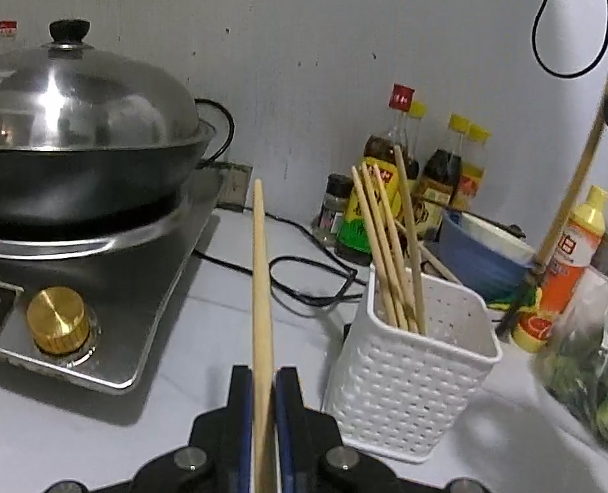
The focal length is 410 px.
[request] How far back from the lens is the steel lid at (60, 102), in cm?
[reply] 25.3 cm
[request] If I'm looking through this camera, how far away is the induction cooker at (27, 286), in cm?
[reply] 24.1 cm
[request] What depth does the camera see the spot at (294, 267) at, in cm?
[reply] 53.9 cm
